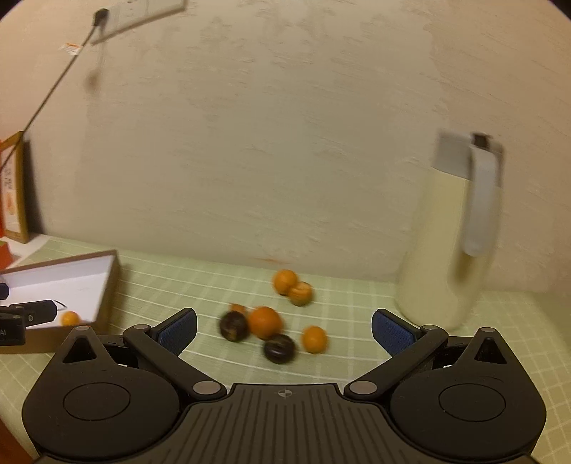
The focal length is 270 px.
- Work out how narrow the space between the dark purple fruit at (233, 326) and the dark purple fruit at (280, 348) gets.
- 1.4 inches
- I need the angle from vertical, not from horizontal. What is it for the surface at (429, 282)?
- 0°
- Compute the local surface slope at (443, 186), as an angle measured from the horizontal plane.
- 79°
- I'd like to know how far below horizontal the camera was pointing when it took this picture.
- 24°
